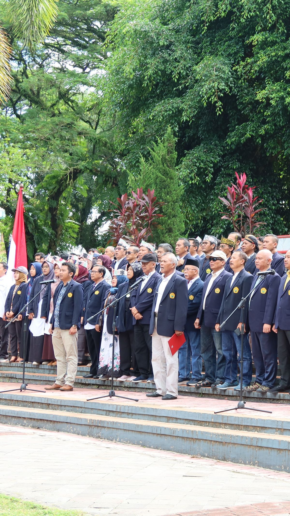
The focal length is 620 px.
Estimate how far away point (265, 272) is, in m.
7.76
